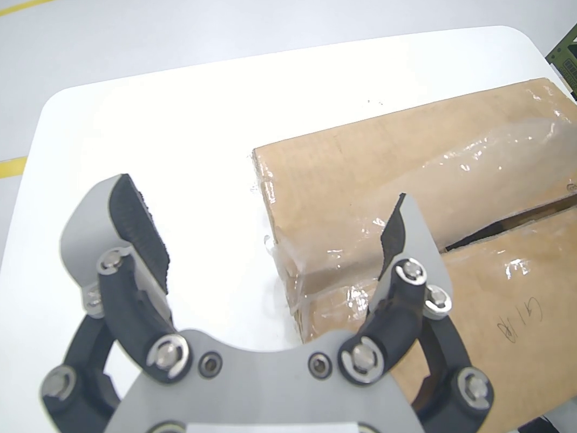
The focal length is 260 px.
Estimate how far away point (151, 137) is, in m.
0.441
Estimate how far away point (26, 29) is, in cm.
155.0
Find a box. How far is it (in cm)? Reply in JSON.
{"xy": [515, 156], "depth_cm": 19.7}
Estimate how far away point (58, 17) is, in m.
1.572
